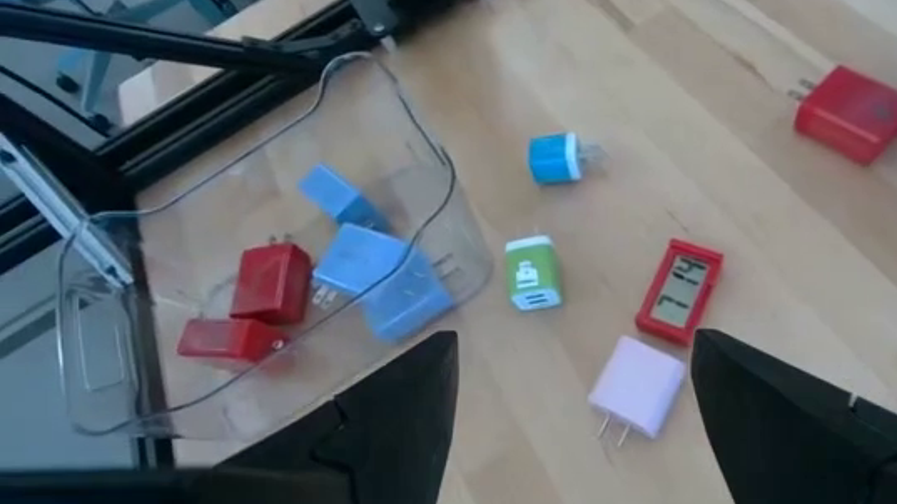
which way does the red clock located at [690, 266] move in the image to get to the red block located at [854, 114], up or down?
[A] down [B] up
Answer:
[B] up
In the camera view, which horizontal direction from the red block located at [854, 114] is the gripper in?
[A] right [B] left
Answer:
[B] left
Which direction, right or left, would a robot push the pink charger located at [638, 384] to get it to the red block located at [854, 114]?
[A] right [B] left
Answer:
[A] right
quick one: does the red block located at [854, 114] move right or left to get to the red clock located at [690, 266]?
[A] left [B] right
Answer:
[A] left
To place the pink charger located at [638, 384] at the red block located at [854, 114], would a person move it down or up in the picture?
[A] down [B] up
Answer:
[B] up
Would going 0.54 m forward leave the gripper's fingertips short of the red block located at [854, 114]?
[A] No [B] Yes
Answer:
[A] No
